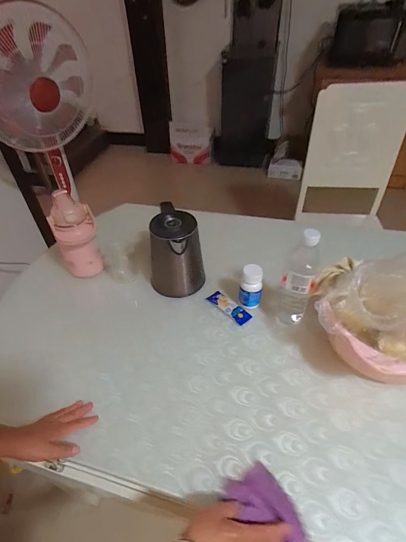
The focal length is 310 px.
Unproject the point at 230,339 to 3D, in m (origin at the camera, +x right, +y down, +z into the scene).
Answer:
(0.061, 0.165, 0.706)

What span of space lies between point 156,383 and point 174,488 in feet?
0.658

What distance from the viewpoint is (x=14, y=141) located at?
4.078 ft

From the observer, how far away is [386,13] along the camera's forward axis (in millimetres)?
2078

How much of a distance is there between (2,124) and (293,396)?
1.333 metres

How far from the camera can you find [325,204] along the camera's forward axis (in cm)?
169.5

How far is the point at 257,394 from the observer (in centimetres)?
60.1

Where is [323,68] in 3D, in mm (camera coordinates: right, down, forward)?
(808, -1339, 2469)

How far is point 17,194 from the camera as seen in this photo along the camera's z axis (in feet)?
4.904

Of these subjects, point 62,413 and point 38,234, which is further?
point 38,234

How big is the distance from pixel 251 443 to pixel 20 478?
108.1 centimetres

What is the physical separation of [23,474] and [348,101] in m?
1.984

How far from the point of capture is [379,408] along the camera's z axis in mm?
577

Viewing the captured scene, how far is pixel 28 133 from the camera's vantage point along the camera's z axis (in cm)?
124.3

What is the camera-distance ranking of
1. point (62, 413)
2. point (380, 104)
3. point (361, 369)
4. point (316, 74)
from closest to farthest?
1. point (62, 413)
2. point (361, 369)
3. point (380, 104)
4. point (316, 74)

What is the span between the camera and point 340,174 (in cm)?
159.7

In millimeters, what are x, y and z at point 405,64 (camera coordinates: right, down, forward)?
(1278, -1264, 2341)

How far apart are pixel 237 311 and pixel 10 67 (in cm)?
102.0

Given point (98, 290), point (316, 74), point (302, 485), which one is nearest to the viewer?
point (302, 485)

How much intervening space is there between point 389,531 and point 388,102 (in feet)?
4.982

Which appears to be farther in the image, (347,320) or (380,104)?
(380,104)

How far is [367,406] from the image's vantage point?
0.579 meters

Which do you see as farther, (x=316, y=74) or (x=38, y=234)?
(x=316, y=74)
